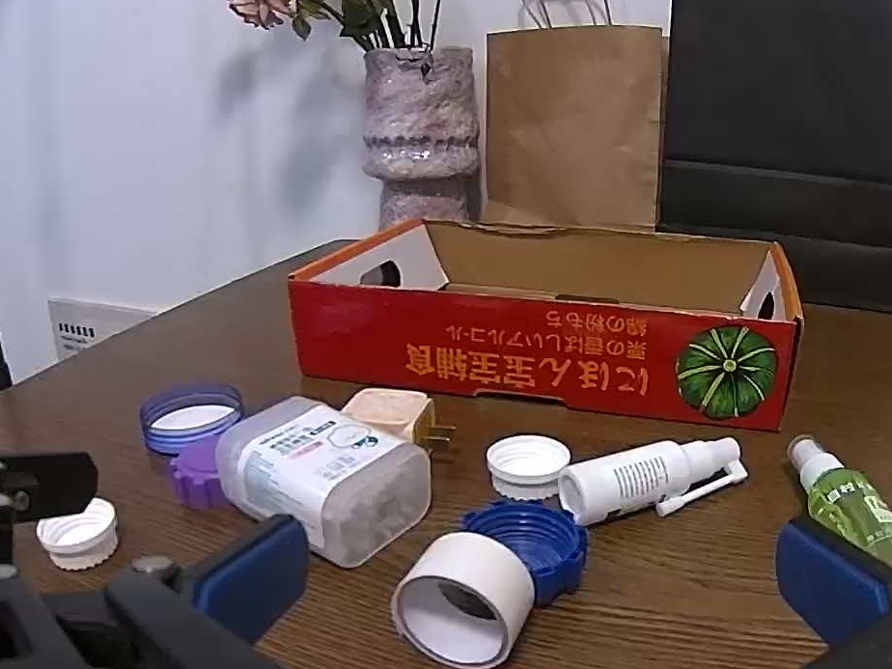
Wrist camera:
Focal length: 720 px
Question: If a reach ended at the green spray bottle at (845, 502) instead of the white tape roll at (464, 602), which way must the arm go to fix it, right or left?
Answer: Left.

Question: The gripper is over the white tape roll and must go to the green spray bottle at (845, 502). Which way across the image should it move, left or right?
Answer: Right.

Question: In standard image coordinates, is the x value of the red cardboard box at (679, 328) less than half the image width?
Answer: No.

